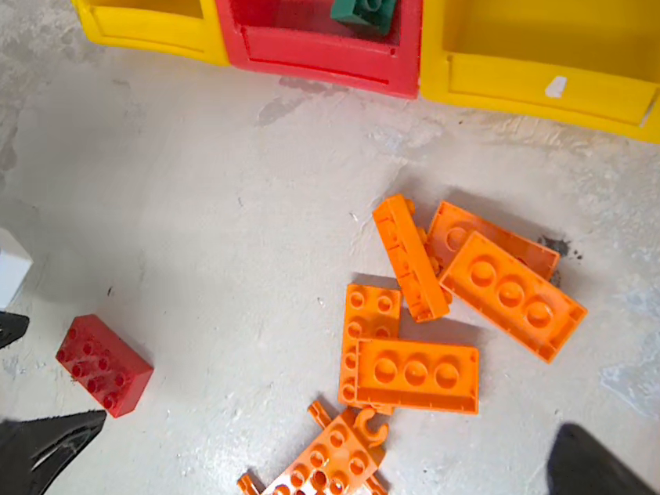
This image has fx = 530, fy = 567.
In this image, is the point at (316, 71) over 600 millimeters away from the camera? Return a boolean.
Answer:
false
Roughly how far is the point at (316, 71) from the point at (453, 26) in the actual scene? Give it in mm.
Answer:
~78 millimeters
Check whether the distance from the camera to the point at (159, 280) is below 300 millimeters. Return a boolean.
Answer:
false
